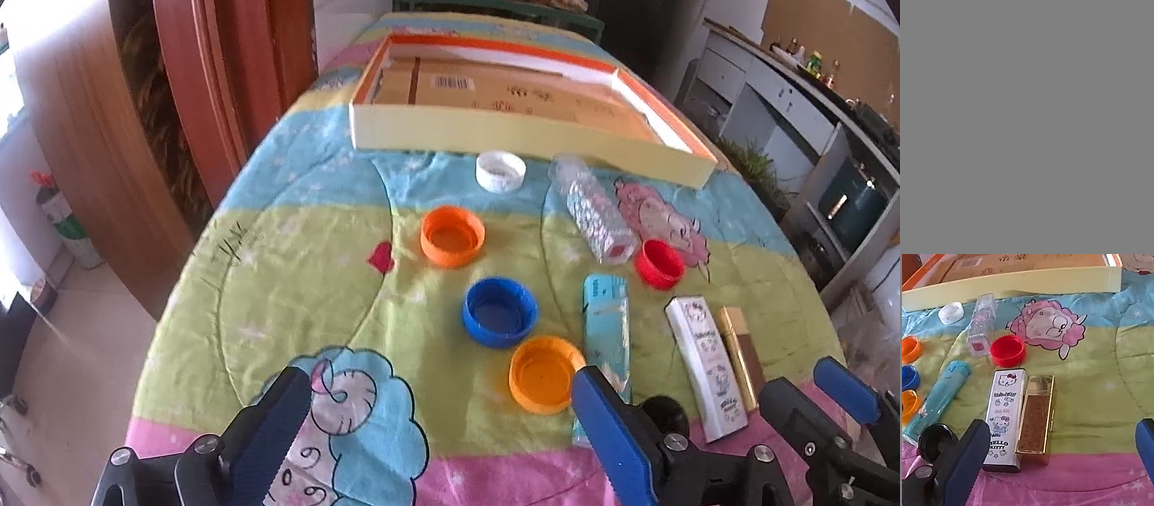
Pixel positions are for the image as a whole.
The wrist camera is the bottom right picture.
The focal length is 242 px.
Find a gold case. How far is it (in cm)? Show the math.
Pixel: (1036, 417)
Edge pixels: (1022, 415), (1052, 419)
Size in the image = √((1052 − 1022)² + (419 − 415)²) = 30 px
True size ≈ 1.9 cm
Depth = focal length × true size ÷ size in the image = 242 × 1.9 ÷ 30 = 15.3 cm
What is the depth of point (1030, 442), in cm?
13.7
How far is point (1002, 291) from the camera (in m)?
0.270
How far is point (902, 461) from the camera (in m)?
0.141
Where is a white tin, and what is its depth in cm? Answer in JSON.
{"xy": [1004, 422], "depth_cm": 15.2}
